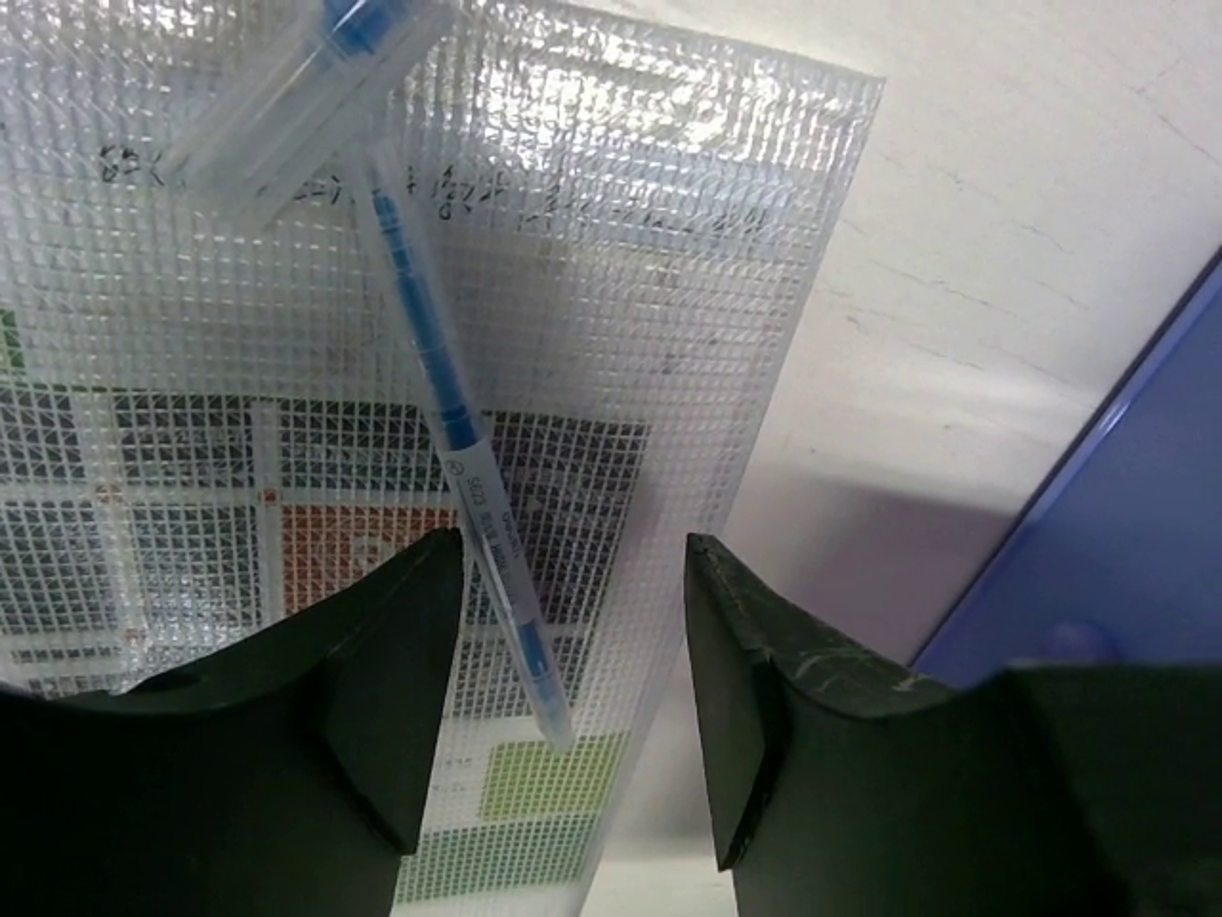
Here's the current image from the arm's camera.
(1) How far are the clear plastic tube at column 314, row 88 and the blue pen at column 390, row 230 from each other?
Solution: 2.2cm
